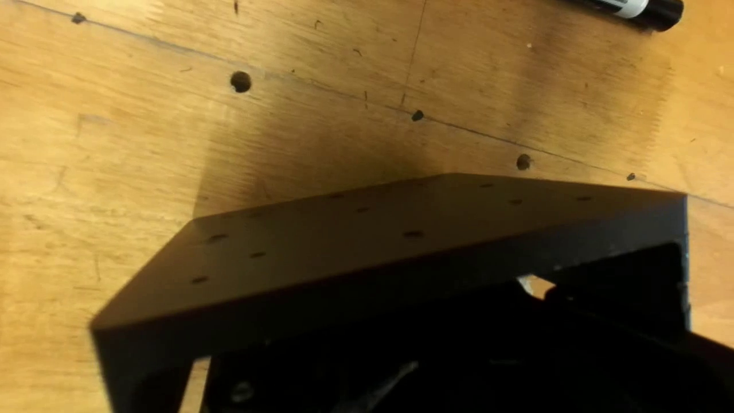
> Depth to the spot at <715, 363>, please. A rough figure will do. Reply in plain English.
The spot at <715, 363> lies at roughly 9 centimeters from the camera.
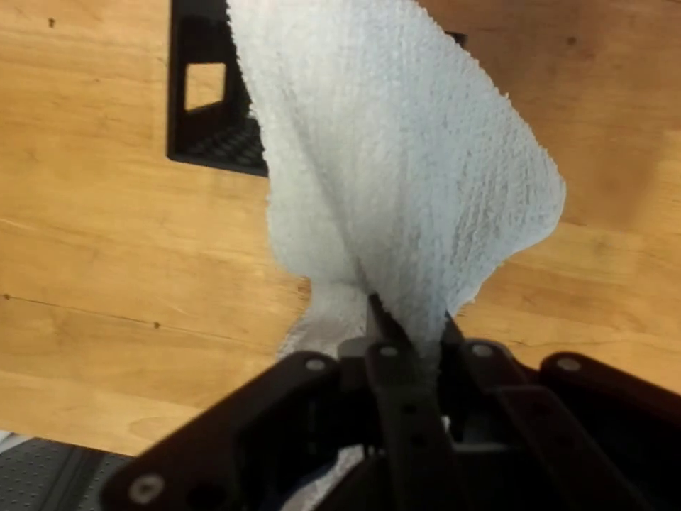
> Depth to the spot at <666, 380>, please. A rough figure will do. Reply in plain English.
The spot at <666, 380> lies at roughly 44 centimeters from the camera.
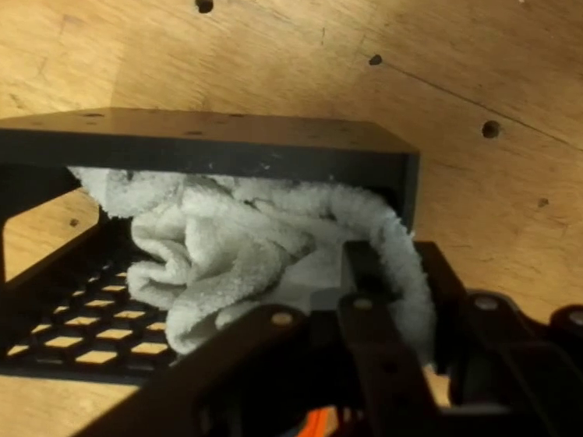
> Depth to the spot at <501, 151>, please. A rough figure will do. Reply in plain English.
The spot at <501, 151> lies at roughly 30 centimeters from the camera.
